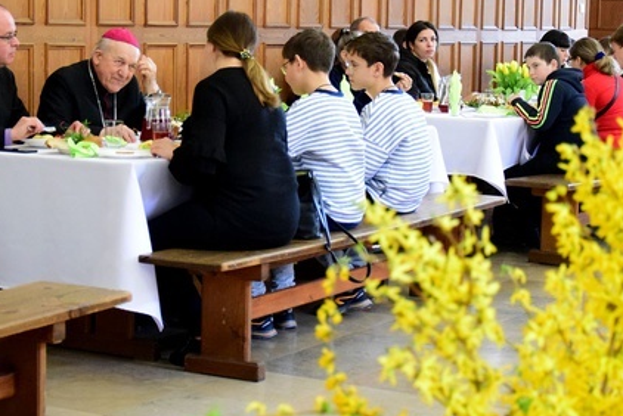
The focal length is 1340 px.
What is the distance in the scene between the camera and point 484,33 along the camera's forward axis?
12640 millimetres

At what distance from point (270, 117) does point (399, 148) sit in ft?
3.67

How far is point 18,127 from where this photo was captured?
571 centimetres

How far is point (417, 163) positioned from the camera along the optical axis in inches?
245

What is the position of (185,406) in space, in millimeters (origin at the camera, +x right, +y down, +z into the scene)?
(-449, 705, 4787)

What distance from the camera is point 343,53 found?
662cm

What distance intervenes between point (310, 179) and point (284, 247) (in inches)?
13.8

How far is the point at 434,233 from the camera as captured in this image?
648 cm

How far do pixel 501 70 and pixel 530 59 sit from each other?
63cm

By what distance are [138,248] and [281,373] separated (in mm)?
743

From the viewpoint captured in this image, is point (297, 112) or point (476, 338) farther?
point (297, 112)

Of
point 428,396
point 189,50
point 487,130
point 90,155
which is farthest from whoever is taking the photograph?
point 189,50

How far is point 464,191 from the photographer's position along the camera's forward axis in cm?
140

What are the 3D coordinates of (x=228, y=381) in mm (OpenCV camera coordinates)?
(-320, 665, 5170)

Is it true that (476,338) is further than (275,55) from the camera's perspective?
No

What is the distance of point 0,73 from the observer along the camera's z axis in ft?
20.7

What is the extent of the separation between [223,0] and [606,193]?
8.05m

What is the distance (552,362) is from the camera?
149 centimetres

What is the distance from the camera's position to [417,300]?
677 cm

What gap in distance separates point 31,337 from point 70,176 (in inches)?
54.2

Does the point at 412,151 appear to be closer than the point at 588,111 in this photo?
No

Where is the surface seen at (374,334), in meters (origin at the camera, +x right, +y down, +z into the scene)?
(0.28, 0.56, 6.02)

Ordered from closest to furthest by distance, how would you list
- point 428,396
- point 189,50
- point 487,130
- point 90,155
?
point 428,396, point 90,155, point 487,130, point 189,50
